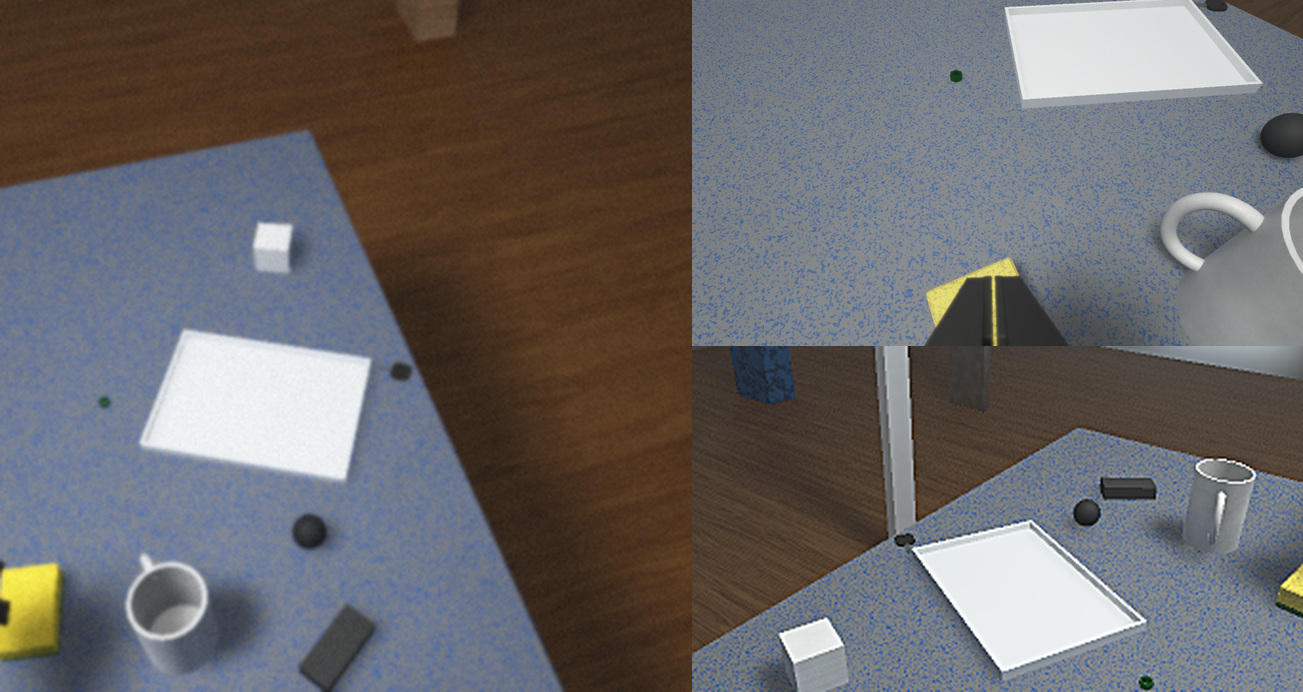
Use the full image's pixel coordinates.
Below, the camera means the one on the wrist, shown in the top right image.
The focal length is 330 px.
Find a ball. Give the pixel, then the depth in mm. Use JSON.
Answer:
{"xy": [1283, 135], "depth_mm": 280}

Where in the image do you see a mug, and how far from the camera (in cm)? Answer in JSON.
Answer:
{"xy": [1242, 274], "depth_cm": 16.6}

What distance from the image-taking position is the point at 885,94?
358mm

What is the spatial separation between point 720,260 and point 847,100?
0.186 metres

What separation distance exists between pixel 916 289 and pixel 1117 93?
26.6 centimetres

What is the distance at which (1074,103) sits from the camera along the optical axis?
1.128 ft

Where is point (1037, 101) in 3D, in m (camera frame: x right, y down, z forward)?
(0.041, -0.073, 0.338)

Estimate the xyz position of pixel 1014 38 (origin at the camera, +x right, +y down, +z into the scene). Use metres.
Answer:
(0.020, -0.164, 0.397)

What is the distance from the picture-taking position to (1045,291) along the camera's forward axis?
0.235 meters

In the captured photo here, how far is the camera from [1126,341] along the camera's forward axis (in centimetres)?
21.5

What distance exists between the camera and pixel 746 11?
0.463m

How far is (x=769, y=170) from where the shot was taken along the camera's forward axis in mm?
300

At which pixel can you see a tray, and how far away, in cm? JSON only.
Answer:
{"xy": [1120, 53], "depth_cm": 39.3}

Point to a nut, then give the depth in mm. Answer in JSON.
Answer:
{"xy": [956, 75], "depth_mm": 375}

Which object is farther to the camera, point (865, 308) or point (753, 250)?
point (753, 250)

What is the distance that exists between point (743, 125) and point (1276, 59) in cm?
59.8

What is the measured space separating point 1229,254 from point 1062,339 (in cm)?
15.8

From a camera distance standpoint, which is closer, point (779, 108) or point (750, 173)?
point (750, 173)

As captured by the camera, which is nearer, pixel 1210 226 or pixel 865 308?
pixel 865 308

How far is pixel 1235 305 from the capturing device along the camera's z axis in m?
0.171

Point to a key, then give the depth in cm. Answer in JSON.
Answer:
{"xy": [1213, 4], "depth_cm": 45.4}

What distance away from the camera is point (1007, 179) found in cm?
29.2
